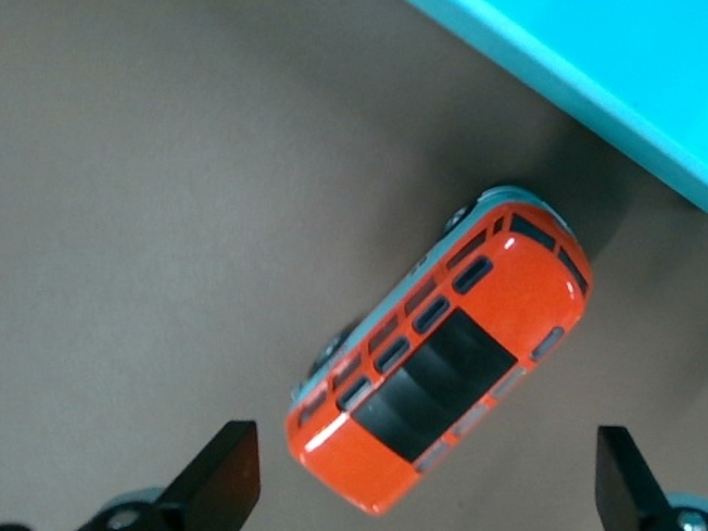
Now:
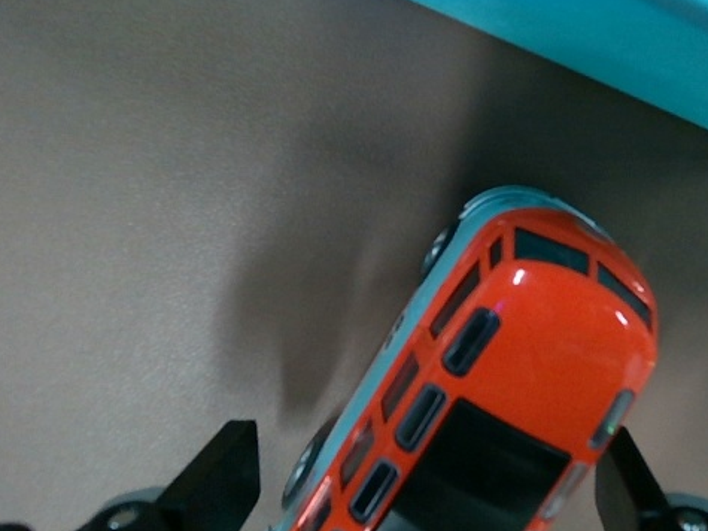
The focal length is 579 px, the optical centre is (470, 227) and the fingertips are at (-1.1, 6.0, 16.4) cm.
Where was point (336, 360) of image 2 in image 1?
[365, 283]
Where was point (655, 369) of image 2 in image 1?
[579, 321]
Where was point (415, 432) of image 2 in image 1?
[426, 323]
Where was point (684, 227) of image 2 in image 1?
[629, 241]
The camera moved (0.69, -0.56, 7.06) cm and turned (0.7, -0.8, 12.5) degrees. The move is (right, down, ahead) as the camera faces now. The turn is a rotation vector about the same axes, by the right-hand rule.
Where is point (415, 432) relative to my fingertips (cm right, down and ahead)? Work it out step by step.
Match in image 1: (426, 323)
Lens distortion: small
Corrected for the turn = (426, 323) rotated by (-0.7, 0.8, -12.5) degrees = (457, 337)
Disparity in y = 337 - 432 = -95 px
Pixels from centre = 337 - 227 = 110 px
Depth = (focal length × move down - pixels from centre × move ahead) / disparity = (579 × (-0.56) - 110 × 7.06) / (-95) = (-324.24 - 776.6) / (-95) = -1100.84 / (-95) = 11.6 cm
Right of the camera = (x - centre x) × depth / focal length = (415 - 470) × 11.6 / 579 = -1.1 cm
Down from the camera = (y - centre y) × depth / focal length = (432 - 227) × 11.6 / 579 = 4.1 cm
From the fingertips = (right, down, depth) - fingertips = (-1.1, 4.1, 11.6) - (-1.1, 6.0, 16.4) = (0.0, -1.9, -4.8) cm
Between the fingers? no
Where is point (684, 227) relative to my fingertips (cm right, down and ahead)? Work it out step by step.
Match in image 1: (629, 241)
Lens distortion: small
Corrected for the turn = (629, 241) rotated by (-0.7, 0.8, -12.5) degrees = (638, 212)
Disparity in x = 638 - 684 = -46 px
Pixels from centre = 638 - 470 = 168 px
Depth = (focal length × move right - pixels from centre × move ahead) / disparity = (579 × 0.69 - 168 × 7.06) / (-46) = (399.51 - 1186.08) / (-46) = -786.57 / (-46) = 17.1 cm
Right of the camera = (x - centre x) × depth / focal length = (684 - 470) × 17.1 / 579 = 6.3 cm
Down from the camera = (y - centre y) × depth / focal length = (227 - 227) × 17.1 / 579 = 0.0 cm
From the fingertips = (right, down, depth) - fingertips = (6.3, 0.0, 17.1) - (-1.1, 6.0, 16.4) = (7.4, -6.0, 0.7) cm
Between the fingers? no
